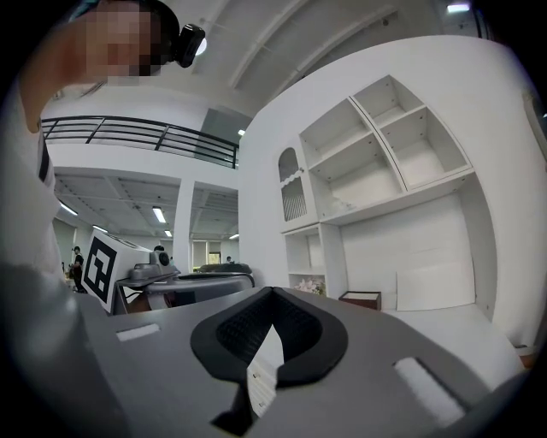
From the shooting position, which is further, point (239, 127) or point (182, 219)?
point (239, 127)

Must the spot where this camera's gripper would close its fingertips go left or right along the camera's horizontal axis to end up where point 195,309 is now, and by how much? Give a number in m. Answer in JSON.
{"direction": "left", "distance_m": 0.040}

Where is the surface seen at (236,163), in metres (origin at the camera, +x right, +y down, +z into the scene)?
(-0.821, -1.203, 2.663)

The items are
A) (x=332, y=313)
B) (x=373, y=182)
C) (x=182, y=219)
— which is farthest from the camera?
(x=182, y=219)

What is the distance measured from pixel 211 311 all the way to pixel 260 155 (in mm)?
1978

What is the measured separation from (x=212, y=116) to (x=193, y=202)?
7.993ft

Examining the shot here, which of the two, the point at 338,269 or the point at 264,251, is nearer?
the point at 338,269

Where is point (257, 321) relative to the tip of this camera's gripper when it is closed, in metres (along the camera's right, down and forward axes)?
(-0.005, 0.024, -0.025)

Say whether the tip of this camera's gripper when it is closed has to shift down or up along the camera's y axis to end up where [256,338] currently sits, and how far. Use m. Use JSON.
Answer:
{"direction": "down", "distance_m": 0.038}

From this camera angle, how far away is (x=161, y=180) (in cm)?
165.0

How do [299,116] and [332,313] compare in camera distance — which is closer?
[332,313]

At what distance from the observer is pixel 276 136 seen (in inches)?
58.51

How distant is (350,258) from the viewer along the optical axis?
699 millimetres

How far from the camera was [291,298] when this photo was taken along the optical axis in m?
0.088

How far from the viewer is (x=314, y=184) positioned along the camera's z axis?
28.31 inches

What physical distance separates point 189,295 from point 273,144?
69.51 inches

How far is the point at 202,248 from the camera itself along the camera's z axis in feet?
18.717

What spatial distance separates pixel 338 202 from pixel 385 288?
539mm

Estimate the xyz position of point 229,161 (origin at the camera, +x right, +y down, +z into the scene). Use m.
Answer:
(-0.964, -1.249, 2.608)

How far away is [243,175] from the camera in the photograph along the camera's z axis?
2211 millimetres

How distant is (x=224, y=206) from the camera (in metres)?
3.148

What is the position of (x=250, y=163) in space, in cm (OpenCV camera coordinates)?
(-37.3, -89.5, 200.7)

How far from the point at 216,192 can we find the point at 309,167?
6.862 ft

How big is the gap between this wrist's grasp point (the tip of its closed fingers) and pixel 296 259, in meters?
0.788

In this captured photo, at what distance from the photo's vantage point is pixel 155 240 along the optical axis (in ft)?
14.152

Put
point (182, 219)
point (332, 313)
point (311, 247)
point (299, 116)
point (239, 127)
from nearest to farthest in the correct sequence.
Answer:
point (332, 313) → point (311, 247) → point (299, 116) → point (182, 219) → point (239, 127)

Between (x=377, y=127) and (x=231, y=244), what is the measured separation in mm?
6072
